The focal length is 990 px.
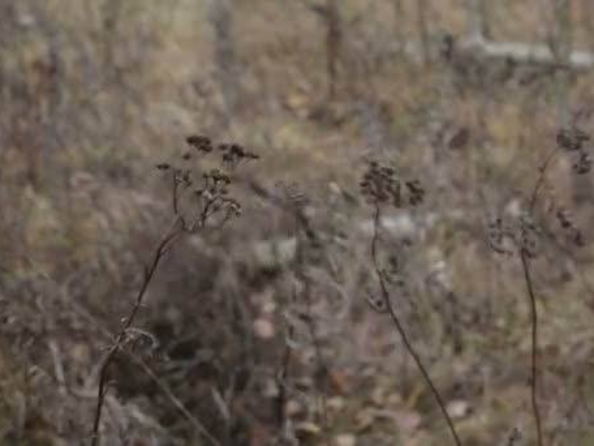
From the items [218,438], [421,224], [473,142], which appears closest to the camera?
[218,438]

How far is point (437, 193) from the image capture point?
4954 mm

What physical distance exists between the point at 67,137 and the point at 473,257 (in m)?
2.25

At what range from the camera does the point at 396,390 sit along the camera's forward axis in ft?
13.2

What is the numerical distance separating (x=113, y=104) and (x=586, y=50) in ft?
12.6

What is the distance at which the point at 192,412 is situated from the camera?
3838 mm

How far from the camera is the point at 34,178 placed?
5169 millimetres

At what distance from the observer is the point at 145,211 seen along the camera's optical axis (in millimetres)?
4221

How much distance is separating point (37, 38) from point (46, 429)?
439cm

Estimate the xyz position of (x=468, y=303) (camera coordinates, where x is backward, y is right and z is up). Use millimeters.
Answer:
(-4362, 758, -355)

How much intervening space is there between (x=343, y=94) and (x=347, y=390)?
11.7ft

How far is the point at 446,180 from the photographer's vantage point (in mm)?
4828

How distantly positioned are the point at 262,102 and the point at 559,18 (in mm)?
2549

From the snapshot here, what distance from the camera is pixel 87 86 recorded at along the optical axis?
5.95 m

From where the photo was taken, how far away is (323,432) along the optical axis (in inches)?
142

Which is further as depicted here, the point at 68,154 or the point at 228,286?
the point at 68,154

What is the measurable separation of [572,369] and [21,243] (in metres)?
2.30

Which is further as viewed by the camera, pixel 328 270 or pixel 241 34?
pixel 241 34

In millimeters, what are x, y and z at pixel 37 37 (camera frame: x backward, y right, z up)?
(-7413, -1929, 1379)

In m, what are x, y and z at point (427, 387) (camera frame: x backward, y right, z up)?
(-3.97, 0.53, -0.66)

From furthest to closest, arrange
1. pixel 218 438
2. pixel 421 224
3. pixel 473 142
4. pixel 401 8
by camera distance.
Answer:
pixel 401 8 → pixel 473 142 → pixel 421 224 → pixel 218 438

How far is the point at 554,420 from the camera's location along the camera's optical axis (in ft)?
11.3
